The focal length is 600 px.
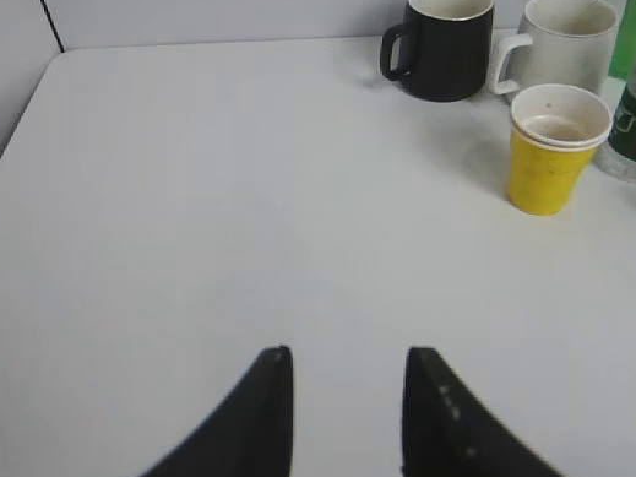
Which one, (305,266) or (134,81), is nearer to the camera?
(305,266)

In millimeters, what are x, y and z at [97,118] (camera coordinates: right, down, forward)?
(-215, -117, 595)

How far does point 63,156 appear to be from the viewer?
557mm

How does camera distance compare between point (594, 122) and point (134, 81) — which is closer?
point (594, 122)

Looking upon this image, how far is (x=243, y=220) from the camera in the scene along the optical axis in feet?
1.619

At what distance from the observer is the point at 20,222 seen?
50.1cm

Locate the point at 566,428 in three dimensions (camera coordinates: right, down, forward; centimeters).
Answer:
(15.0, 11.4, 36.4)

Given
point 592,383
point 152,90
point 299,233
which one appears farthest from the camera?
point 152,90

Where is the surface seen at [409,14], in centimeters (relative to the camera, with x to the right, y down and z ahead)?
(8.6, -20.9, 55.9)

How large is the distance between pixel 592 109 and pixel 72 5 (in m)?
0.529

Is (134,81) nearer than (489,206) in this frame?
No

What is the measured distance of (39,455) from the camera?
367mm

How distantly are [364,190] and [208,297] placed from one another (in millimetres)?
162

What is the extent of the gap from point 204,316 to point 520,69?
1.185 feet

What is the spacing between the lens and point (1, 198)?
0.521 metres

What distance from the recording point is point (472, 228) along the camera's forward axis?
47.7 centimetres

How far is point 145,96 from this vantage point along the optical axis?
2.028 ft

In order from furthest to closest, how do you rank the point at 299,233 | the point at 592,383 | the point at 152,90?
the point at 152,90, the point at 299,233, the point at 592,383

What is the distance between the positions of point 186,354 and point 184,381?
0.020 meters

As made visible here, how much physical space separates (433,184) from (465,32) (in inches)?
5.85

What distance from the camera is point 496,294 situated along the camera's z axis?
43.2 centimetres

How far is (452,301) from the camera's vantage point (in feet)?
1.412

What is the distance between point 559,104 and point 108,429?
0.395m
